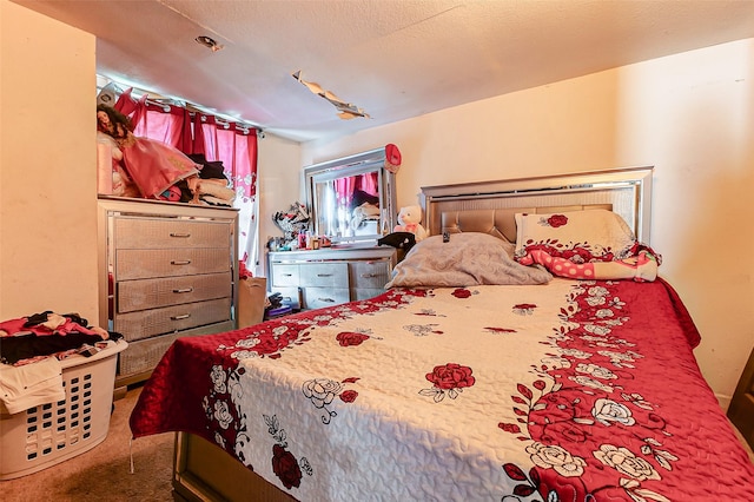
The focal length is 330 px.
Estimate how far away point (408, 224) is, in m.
2.859
